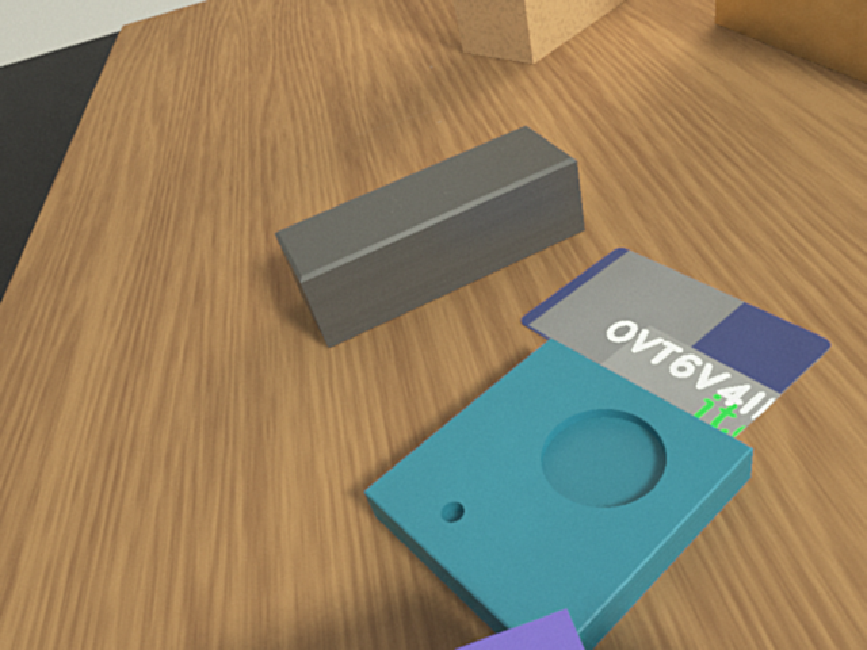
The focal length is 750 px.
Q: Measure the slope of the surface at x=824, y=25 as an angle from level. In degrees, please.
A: 90°
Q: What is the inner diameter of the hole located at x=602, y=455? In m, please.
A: 0.03 meters
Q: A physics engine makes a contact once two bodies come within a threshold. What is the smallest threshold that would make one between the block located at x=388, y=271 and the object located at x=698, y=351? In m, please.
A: 0.02 meters
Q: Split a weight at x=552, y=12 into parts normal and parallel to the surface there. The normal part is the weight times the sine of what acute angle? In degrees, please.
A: 0°
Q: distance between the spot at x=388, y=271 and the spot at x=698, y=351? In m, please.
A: 0.11 meters
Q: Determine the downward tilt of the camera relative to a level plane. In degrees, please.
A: 40°
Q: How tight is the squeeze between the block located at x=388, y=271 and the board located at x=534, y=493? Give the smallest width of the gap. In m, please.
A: 0.06 meters
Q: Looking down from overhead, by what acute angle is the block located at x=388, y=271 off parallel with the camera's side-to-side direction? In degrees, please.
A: 24°
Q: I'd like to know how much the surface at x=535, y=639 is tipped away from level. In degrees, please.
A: 0°
